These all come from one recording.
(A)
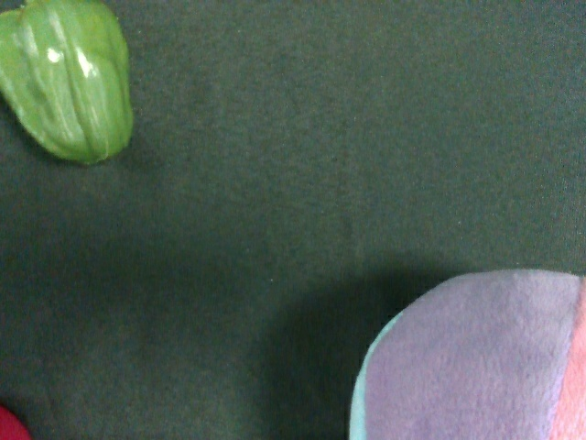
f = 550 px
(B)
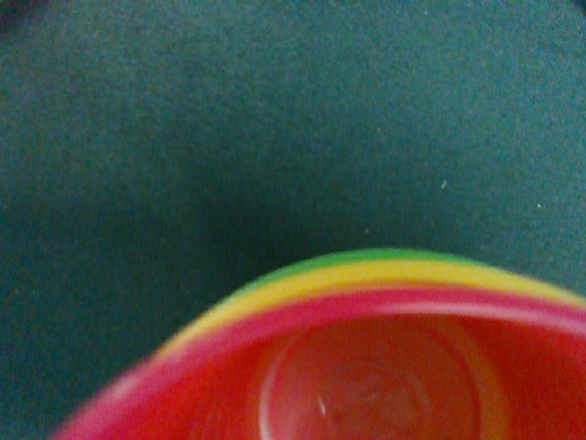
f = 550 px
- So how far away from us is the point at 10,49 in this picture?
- 16.0 centimeters, roughly.
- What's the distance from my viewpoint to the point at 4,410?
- Its depth is about 16.1 centimeters.
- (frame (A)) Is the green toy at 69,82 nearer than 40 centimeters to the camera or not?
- yes
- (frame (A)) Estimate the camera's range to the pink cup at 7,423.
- 21.8 centimeters from the camera.
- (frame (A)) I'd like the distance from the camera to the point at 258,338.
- The point at 258,338 sits about 22.8 centimeters away.
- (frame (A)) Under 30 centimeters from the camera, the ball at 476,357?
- yes
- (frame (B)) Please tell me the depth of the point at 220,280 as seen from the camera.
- About 15.9 centimeters from the camera.
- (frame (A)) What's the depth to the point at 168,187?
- It's about 22.9 centimeters away.
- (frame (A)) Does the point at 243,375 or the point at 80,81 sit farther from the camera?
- The point at 243,375 is farther.
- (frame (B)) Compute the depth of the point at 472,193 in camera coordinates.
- Approximately 15.7 centimeters.
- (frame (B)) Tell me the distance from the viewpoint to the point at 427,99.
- The camera is 15.7 centimeters from the point at 427,99.
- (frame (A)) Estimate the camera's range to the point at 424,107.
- Maybe 22.6 centimeters.
